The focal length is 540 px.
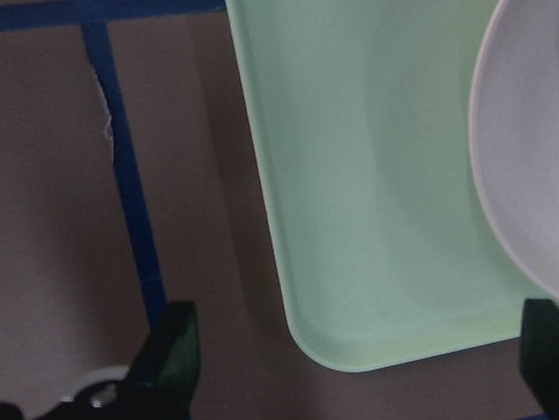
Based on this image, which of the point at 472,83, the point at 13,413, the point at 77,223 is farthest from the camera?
the point at 77,223

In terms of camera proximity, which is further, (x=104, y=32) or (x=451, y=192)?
(x=451, y=192)

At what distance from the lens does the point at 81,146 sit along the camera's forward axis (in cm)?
23.1

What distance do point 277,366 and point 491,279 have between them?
11.4cm

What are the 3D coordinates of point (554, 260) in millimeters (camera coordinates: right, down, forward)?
(137, 25, 261)

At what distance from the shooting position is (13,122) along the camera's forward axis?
0.23 metres

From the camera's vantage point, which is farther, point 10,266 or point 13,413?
point 10,266

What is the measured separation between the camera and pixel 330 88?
0.762 ft

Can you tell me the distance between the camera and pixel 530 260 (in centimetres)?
24.5

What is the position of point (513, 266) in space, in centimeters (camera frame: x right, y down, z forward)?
(11.7, 2.9, 26.5)

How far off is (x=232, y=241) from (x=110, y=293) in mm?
59

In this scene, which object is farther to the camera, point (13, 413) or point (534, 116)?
point (534, 116)

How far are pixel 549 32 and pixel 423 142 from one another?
0.07 m

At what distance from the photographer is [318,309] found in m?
0.26

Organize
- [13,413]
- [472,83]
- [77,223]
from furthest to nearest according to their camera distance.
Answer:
[77,223] → [472,83] → [13,413]

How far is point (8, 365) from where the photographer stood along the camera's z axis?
0.25 m

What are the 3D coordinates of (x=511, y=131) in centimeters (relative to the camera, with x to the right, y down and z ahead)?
(10.7, -3.6, 24.2)

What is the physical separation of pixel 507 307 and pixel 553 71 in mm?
118

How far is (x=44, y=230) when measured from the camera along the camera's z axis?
23.9 cm

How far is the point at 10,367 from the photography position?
0.25 m

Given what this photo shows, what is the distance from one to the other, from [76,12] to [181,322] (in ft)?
0.48

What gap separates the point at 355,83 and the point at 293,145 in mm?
38

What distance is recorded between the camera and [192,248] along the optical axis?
0.25 metres
